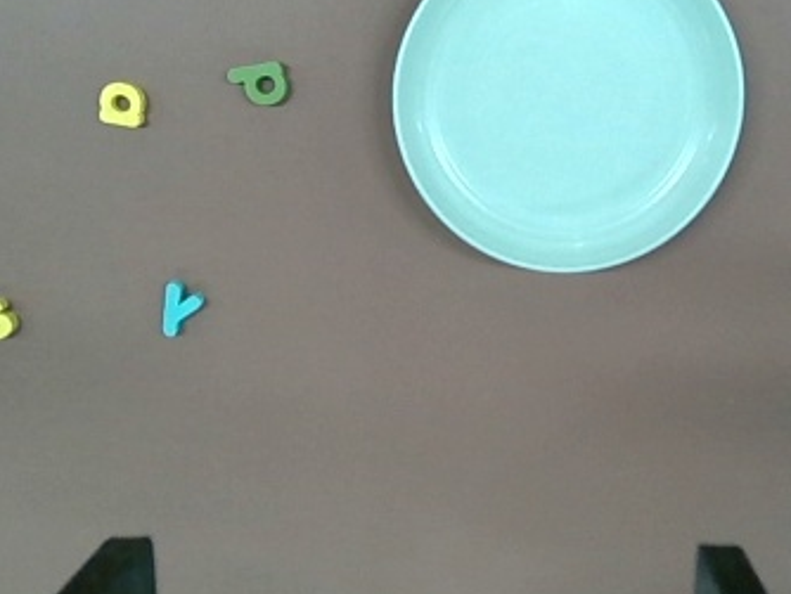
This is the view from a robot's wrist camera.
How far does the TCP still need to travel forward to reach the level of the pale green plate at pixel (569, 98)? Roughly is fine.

0.39 m forward.

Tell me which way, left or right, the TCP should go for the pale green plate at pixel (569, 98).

Looks like right.

